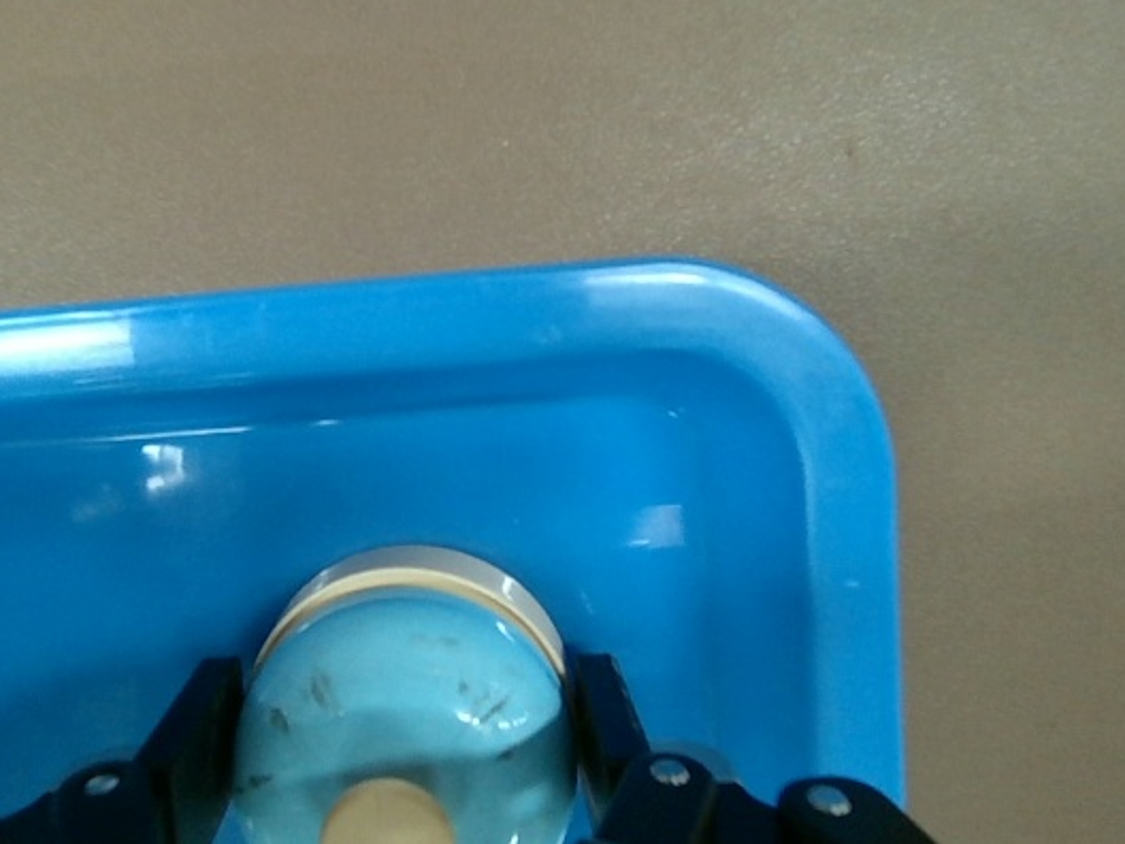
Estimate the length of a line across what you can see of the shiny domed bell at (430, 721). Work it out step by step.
True size: about 5.5 cm
Opposite edges: (239, 721), (572, 721)
Size in the image = 572 - 239 = 333 px
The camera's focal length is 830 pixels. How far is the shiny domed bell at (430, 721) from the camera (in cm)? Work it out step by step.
Distance = focal length * true size / size in the image = 830 * 5.5 / 333 = 13.7 cm
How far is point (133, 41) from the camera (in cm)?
15.6
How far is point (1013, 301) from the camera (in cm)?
15.5
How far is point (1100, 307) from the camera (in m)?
0.15
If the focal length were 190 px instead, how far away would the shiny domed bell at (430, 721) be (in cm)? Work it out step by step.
Distance = focal length * true size / size in the image = 190 * 5.5 / 333 = 3.1 cm
